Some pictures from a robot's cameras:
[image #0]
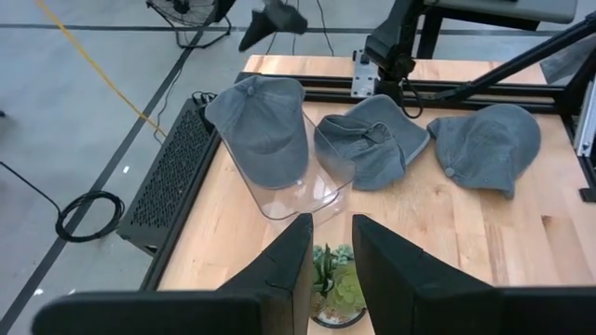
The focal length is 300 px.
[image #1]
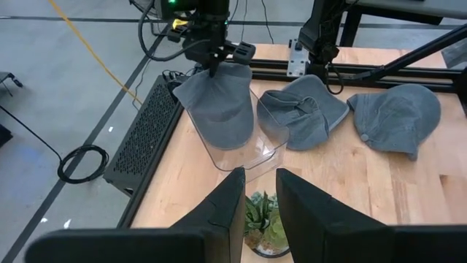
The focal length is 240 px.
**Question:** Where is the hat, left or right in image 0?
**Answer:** Right.

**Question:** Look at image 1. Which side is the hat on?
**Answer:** Right.

